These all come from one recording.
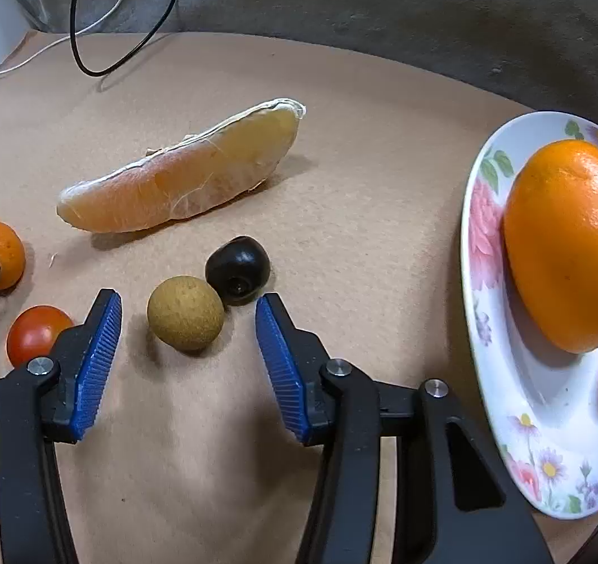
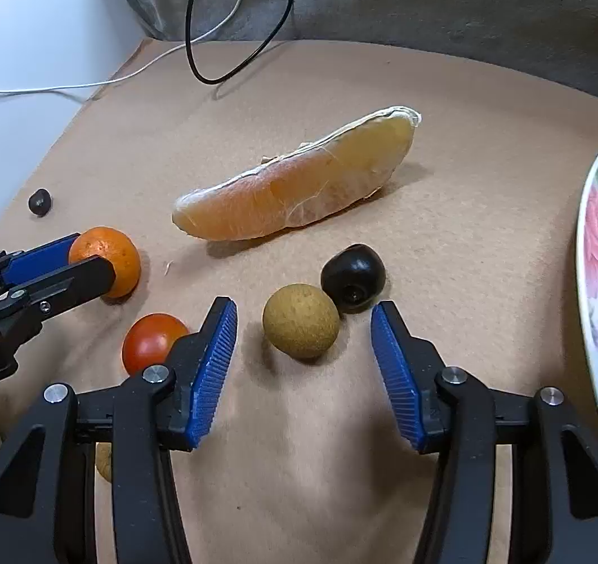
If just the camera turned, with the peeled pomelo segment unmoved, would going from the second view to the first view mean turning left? no
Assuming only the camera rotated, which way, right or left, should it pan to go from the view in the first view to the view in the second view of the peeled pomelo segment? left
